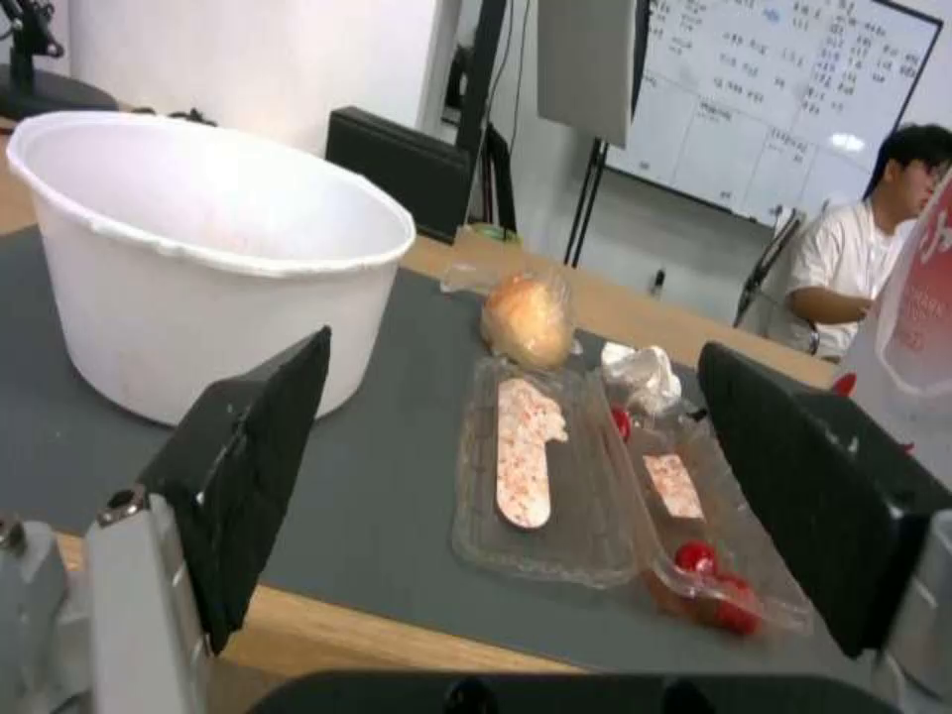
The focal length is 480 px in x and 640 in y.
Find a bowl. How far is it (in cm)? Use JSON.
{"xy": [198, 259], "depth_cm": 22.0}
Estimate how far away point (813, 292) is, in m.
1.829
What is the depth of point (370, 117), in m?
0.724
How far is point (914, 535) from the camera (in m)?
0.072
